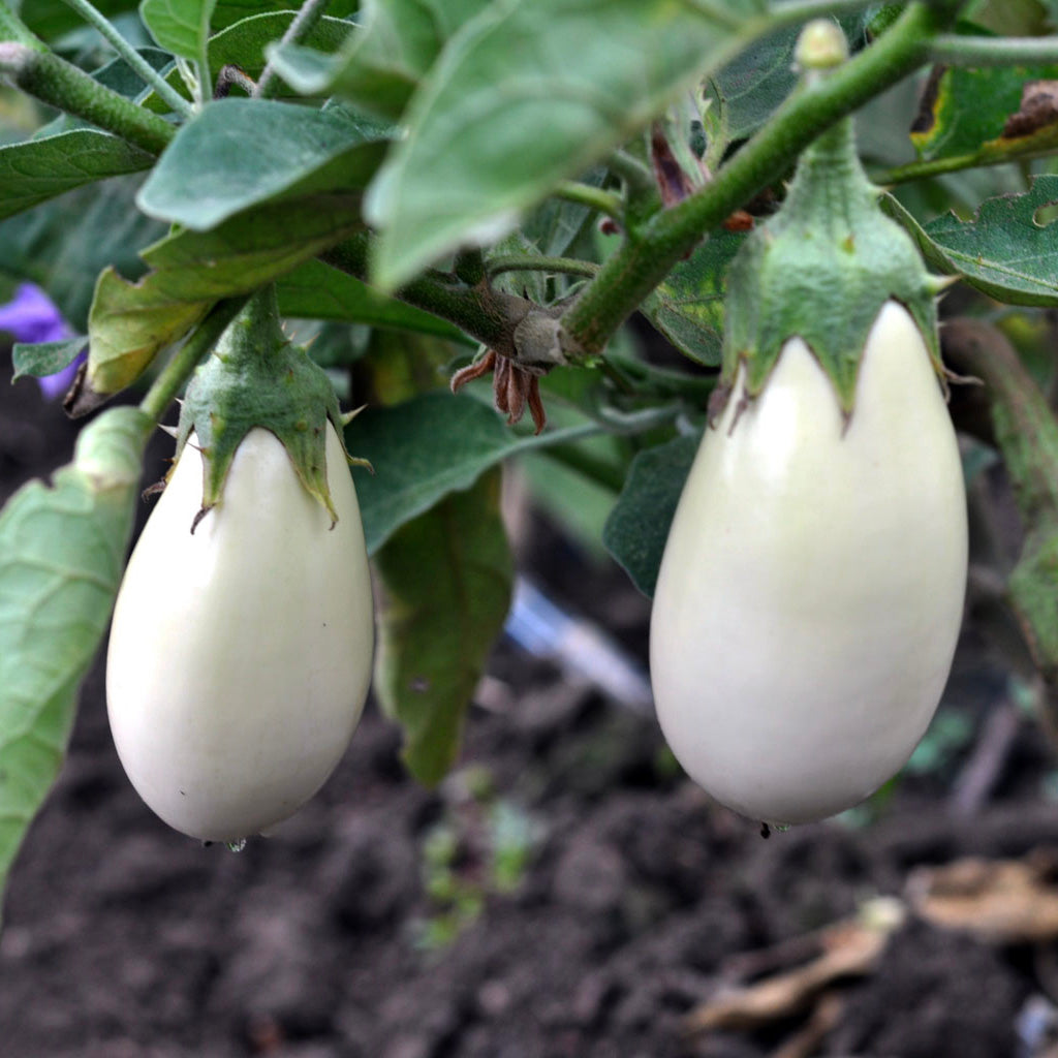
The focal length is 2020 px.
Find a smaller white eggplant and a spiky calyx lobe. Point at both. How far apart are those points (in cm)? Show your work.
Smaller white eggplant: at (240, 643), depth ≈ 41.8 cm
Spiky calyx lobe: at (823, 273), depth ≈ 38.9 cm
Gap in the image plane ≈ 13.7 cm
Depth gap = 41.8 − 38.9 = 2.9 cm
Distance = √(gap in the image plane² + depth gap²) = √(13.7² + 2.9²) = 14.0 cm
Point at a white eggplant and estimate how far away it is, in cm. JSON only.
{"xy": [811, 584], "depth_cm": 39.3}
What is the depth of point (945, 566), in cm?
40.3
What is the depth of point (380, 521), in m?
0.604
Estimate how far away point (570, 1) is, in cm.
32.0
